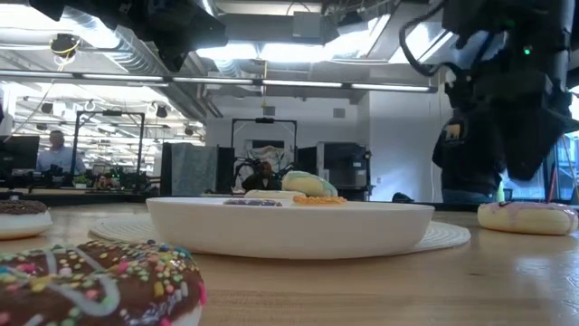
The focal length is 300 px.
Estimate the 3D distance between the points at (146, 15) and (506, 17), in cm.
36.1
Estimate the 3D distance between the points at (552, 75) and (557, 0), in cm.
7.6
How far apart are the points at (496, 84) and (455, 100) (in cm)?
9.3
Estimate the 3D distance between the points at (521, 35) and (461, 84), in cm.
7.2
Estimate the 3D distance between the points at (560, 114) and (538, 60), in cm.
12.0
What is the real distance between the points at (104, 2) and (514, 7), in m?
0.421
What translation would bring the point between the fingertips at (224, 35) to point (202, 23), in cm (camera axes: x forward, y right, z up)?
-1.9, -2.0, 0.6
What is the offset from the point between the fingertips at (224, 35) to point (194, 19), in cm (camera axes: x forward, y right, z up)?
-2.1, -2.7, 0.8
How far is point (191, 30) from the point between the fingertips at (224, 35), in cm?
3.7
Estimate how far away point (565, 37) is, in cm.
30.3
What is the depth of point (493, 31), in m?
0.315
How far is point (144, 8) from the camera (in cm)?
28.9
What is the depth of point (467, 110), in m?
0.397
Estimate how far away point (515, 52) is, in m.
0.322
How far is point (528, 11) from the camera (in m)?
0.295
